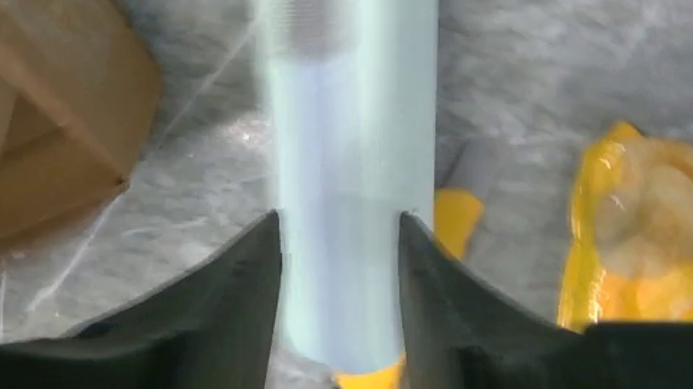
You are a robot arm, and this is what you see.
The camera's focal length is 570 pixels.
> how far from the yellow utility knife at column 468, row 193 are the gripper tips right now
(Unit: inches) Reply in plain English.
The distance separating the yellow utility knife at column 468, row 193 from the fingertips is 4.5 in.
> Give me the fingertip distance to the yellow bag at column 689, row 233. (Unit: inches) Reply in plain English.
Right now, the yellow bag at column 689, row 233 is 5.5 in from the gripper tips.
